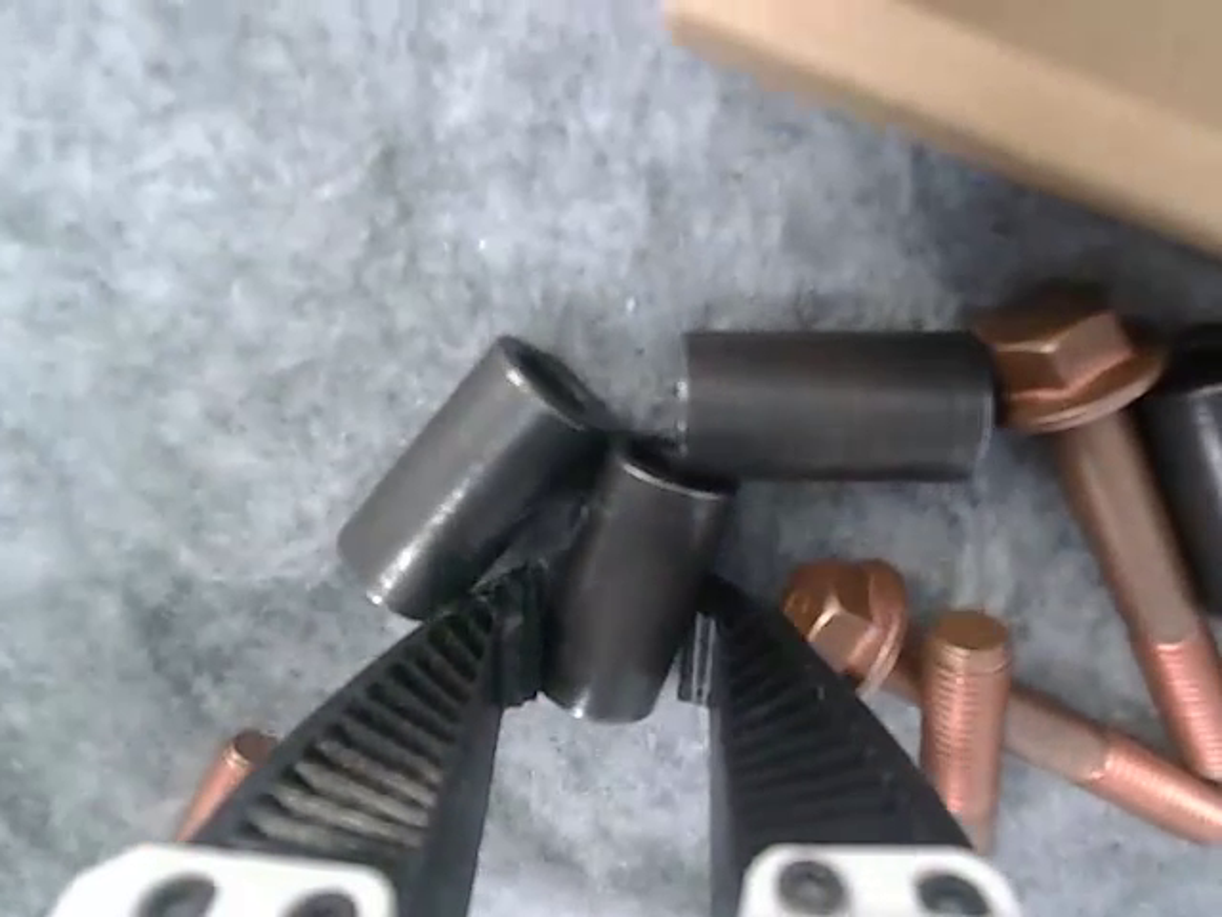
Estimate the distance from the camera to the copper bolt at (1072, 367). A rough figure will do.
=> About 0.09 m
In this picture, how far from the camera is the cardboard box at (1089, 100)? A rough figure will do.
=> About 0.06 m
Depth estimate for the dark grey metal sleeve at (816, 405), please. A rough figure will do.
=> About 0.10 m
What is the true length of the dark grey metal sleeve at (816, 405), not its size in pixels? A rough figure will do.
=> About 0.03 m
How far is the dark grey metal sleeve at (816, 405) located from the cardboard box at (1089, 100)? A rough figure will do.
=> About 0.04 m
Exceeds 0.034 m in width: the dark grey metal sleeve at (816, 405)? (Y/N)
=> N
